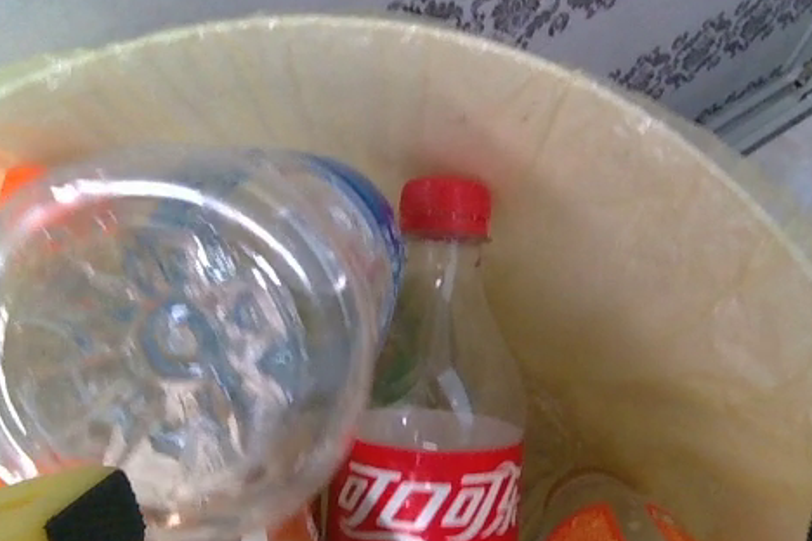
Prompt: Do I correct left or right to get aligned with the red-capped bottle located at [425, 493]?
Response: Left

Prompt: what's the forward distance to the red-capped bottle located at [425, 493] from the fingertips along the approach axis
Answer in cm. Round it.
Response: 7 cm

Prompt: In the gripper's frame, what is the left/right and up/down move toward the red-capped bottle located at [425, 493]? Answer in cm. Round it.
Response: Left: 1 cm, then down: 7 cm

